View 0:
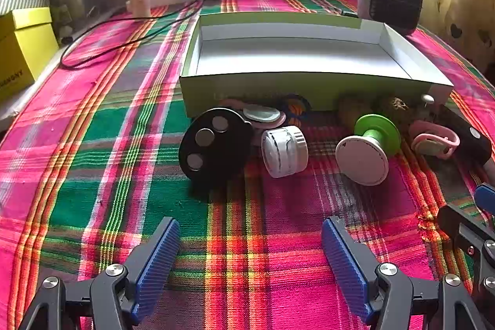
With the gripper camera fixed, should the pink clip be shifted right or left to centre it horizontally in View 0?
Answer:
left
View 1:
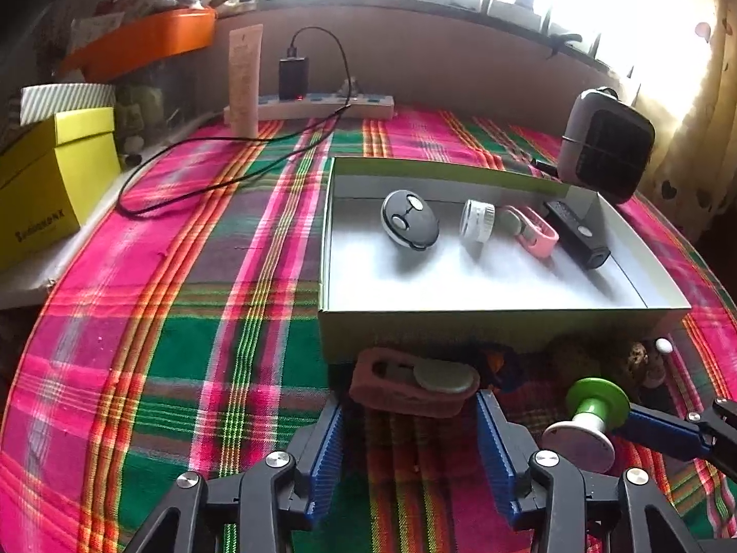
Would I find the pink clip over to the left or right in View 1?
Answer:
right
